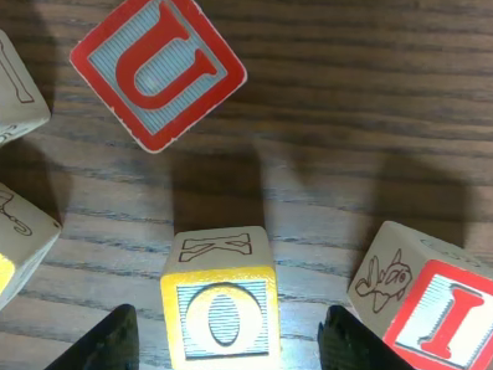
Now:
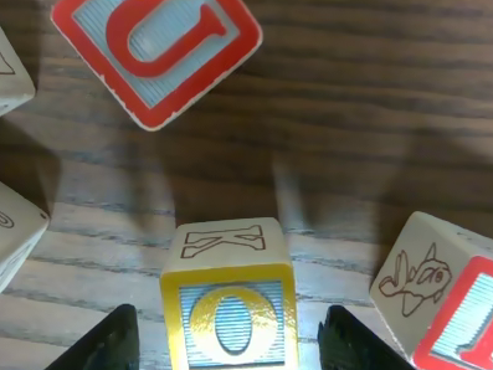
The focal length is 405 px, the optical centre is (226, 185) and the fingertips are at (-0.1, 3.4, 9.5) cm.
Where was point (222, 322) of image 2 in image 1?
[214, 317]
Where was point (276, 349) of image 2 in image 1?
[261, 341]
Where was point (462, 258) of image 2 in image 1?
[420, 262]
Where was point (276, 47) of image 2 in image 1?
[261, 78]
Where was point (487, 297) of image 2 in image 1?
[442, 295]
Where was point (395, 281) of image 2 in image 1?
[368, 282]
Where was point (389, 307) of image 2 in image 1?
[362, 305]
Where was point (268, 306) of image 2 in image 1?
[254, 303]
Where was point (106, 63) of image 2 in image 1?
[115, 97]
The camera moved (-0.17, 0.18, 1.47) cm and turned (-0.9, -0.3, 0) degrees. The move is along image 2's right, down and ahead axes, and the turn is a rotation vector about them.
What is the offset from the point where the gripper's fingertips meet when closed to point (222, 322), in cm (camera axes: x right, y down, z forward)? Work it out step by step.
Match in image 1: (214, 317)
Lens distortion: small
Corrected for the turn = (214, 317) rotated by (0.9, 0.3, 0) degrees = (216, 310)
Disparity in y = 310 - 322 = -12 px
Pixels from centre = 310 - 185 = 125 px
Depth = (focal length * move down - pixels from centre * move ahead) / disparity = (405 * 0.18 - 125 * 1.47) / (-12) = (72.9 - 183.75) / (-12) = -110.85 / (-12) = 9.2 cm
Right of the camera = (x - centre x) * depth / focal length = (222 - 226) * 9.2 / 405 = -0.1 cm
Down from the camera = (y - centre y) * depth / focal length = (322 - 185) * 9.2 / 405 = 3.1 cm
Offset = (right, down, depth) - fingertips = (-0.1, 3.1, 9.2) - (-0.1, 3.4, 9.5) = (0.0, -0.3, -0.3) cm
Between the fingers? yes
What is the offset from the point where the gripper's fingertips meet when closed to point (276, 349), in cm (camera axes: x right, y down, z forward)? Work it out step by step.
Match in image 1: (261, 341)
Lens distortion: small
Corrected for the turn = (261, 341) rotated by (0.9, 0.3, 0) degrees = (263, 334)
Disparity in y = 334 - 349 = -15 px
Pixels from centre = 334 - 185 = 149 px
Depth = (focal length * move down - pixels from centre * move ahead) / disparity = (405 * 0.18 - 149 * 1.47) / (-15) = (72.9 - 219.03) / (-15) = -146.13 / (-15) = 9.7 cm
Right of the camera = (x - centre x) * depth / focal length = (276 - 226) * 9.7 / 405 = 1.2 cm
Down from the camera = (y - centre y) * depth / focal length = (349 - 185) * 9.7 / 405 = 3.9 cm
Offset = (right, down, depth) - fingertips = (1.2, 3.9, 9.7) - (-0.1, 3.4, 9.5) = (1.3, 0.5, 0.2) cm
Between the fingers? yes
